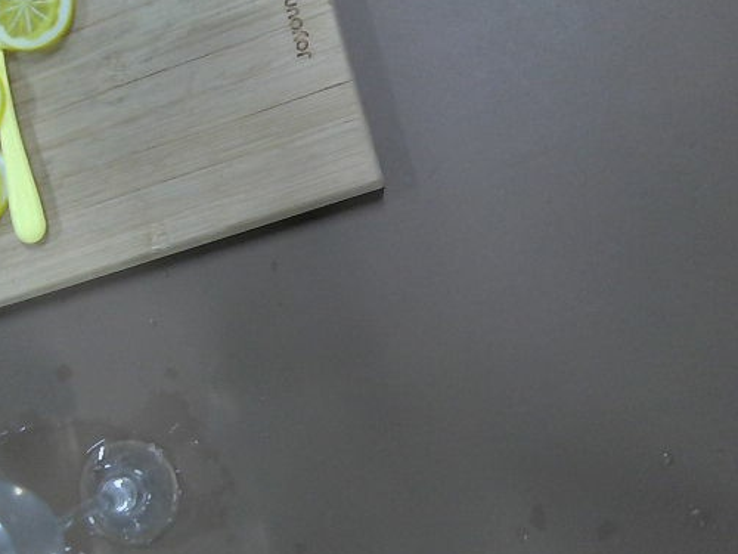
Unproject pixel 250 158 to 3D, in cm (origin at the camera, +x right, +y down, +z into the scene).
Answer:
(-7.2, -7.2, 41.8)

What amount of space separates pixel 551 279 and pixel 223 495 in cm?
24.2

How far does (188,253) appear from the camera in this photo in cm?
43.9

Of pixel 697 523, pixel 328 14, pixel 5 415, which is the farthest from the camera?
pixel 5 415

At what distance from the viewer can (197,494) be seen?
1.407 ft

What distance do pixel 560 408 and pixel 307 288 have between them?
0.17 meters

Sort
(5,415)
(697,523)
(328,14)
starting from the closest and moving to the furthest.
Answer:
(697,523), (328,14), (5,415)

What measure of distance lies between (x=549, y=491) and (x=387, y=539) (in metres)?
0.10

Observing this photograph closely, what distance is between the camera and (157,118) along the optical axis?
43.0 cm

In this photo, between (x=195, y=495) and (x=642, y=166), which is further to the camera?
(x=195, y=495)

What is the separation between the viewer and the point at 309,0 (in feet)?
1.36

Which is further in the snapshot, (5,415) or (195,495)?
(5,415)

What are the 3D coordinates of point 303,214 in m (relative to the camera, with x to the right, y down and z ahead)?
(-0.041, -0.039, 0.426)

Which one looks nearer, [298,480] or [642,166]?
[642,166]

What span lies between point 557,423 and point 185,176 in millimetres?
268

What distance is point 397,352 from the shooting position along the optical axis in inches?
16.17

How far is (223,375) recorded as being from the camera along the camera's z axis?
430 millimetres

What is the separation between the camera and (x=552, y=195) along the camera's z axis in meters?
0.40

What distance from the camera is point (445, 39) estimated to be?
41.6 centimetres

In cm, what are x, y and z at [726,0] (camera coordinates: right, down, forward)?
(20.1, -15.5, 38.8)

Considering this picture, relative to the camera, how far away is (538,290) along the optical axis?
15.66 inches

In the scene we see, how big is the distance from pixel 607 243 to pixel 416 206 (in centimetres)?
11.2

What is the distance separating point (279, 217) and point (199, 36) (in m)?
0.12
